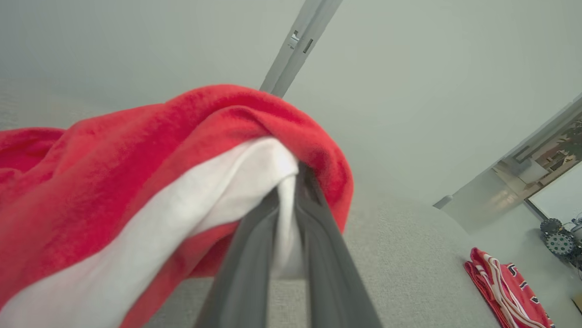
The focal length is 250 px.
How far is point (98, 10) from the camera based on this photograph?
1.404 ft

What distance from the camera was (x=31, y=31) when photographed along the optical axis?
423 mm

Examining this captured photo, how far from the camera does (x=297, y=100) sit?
66.9 cm

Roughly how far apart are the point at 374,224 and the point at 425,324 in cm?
14.1

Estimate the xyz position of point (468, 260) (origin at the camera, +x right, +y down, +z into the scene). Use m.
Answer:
(0.347, 0.190, 0.498)

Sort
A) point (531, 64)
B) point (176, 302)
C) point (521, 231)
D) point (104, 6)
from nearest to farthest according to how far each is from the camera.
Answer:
point (176, 302)
point (104, 6)
point (531, 64)
point (521, 231)

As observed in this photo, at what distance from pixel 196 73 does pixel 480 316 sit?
688 mm

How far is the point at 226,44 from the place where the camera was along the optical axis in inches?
20.48

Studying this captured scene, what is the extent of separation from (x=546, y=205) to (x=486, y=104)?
11.891ft

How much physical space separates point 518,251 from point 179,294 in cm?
283.9

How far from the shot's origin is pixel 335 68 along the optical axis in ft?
2.062

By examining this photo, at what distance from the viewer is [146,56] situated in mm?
503

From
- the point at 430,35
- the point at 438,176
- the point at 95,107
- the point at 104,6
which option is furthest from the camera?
the point at 438,176

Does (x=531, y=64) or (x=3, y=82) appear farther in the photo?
(x=531, y=64)

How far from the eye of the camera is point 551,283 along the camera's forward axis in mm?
2005

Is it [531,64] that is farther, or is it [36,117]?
[531,64]

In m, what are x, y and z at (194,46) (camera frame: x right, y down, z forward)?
(-0.206, -0.250, 0.509)

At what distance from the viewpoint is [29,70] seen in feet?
1.524

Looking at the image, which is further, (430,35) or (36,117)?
(430,35)

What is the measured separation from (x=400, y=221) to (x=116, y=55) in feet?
2.145

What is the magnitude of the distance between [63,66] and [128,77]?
0.128 meters

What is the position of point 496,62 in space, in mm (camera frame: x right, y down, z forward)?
(591, -290, 708)

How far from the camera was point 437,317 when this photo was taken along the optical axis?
12.64 inches
